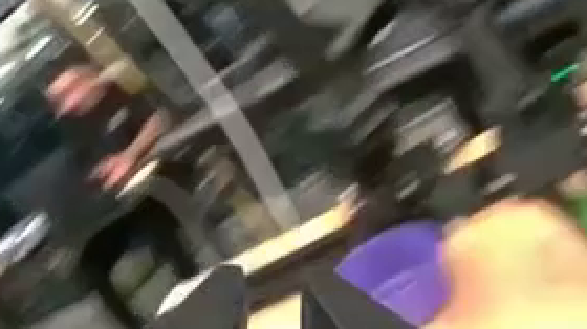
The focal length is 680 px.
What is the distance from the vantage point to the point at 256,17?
0.68m

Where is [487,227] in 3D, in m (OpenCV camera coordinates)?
(0.189, 0.063, 0.700)

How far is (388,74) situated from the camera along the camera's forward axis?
3.452 ft

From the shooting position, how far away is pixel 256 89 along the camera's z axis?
1213 millimetres

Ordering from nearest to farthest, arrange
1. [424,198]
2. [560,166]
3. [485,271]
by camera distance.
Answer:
1. [560,166]
2. [485,271]
3. [424,198]

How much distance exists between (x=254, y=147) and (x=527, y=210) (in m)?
0.62

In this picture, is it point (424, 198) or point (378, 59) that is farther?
point (378, 59)

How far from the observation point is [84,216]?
7.682 feet

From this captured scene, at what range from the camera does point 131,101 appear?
2774 millimetres

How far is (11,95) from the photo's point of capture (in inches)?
131.37

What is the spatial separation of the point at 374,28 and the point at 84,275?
6.655 ft

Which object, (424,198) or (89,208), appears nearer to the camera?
(424,198)

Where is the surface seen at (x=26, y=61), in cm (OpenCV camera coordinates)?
(-135.2, -52.2, 329.8)

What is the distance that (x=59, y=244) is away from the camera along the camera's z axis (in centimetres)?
239.0

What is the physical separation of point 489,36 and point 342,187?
27.7 centimetres

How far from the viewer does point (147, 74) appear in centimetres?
282.0

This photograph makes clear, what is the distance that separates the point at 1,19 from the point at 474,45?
10.591 ft

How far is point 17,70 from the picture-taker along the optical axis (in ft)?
10.85

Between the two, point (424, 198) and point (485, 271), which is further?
point (424, 198)

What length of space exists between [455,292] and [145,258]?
229.1cm

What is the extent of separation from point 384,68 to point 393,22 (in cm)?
14.4

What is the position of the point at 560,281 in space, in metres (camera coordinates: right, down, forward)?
(0.210, 0.094, 0.569)

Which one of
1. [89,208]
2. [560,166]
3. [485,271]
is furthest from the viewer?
[89,208]
